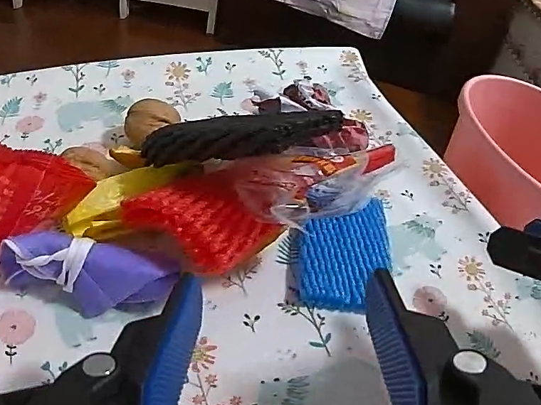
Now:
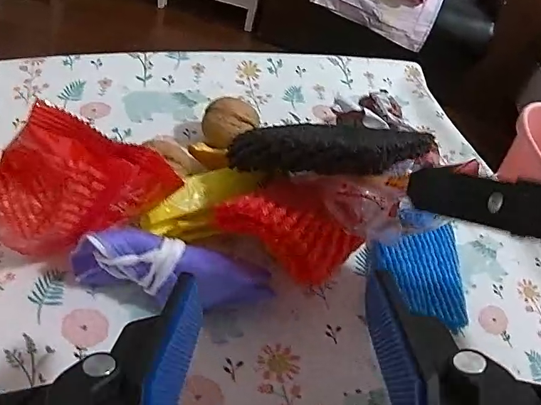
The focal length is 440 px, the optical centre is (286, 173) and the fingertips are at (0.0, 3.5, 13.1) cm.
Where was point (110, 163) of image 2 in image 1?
[14, 170]
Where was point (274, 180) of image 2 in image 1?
[188, 175]
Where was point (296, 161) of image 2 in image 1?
[198, 151]
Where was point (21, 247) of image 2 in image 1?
out of view
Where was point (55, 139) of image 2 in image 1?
out of view
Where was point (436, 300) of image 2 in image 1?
[361, 285]
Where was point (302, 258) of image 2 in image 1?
[206, 247]
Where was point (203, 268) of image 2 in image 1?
[114, 263]
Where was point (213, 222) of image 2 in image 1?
[124, 219]
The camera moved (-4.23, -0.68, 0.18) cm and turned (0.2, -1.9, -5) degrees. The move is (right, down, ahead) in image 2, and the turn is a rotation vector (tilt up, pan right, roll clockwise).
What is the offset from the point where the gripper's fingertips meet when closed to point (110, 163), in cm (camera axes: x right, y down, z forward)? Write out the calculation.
In image 1: (14, 170)
Lens distortion: too large to triangulate
Estimated depth ≈ 17.5 cm
Right of the camera ≈ -7.4 cm
Down from the camera ≈ -0.4 cm
Offset = (right, down, depth) - fingertips = (-7.4, -0.4, 17.5) - (0.0, 3.5, 13.1) = (-7.4, -3.9, 4.4) cm
Between the fingers? no
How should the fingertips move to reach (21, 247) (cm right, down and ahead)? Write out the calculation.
In image 1: out of view, so can't triangulate
Estimated depth ≈ 18.2 cm
Right of the camera ≈ -12.8 cm
Down from the camera ≈ 3.6 cm
Offset = (right, down, depth) - fingertips = (-12.8, 3.6, 18.2) - (0.0, 3.5, 13.1) = (-12.8, 0.1, 5.1) cm
Between the fingers? no
